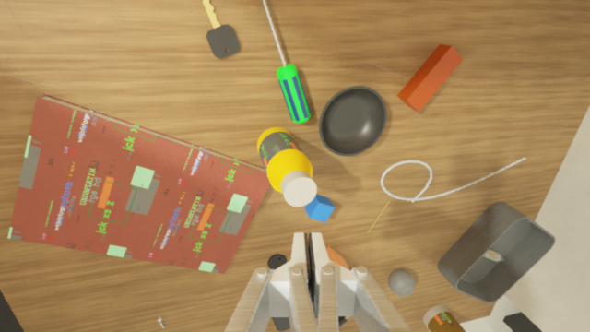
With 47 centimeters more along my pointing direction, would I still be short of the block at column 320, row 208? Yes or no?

No.

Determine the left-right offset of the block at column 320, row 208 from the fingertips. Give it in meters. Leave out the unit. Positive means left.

-0.030

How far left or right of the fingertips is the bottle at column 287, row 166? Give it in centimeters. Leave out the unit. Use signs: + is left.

1.2

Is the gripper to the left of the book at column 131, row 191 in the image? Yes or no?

No.

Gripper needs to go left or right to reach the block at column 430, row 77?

right

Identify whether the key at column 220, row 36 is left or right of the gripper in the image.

left

